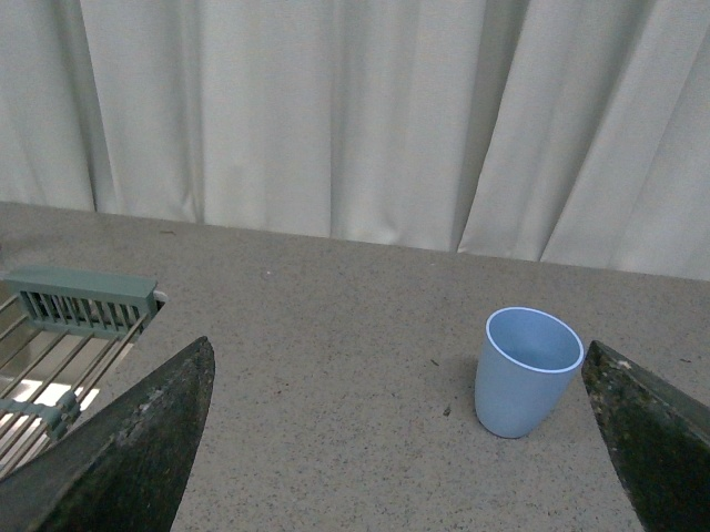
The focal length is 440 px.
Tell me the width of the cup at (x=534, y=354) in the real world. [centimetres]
7 centimetres

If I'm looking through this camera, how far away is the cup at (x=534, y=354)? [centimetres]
41 centimetres

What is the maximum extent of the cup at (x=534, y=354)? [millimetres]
114 millimetres

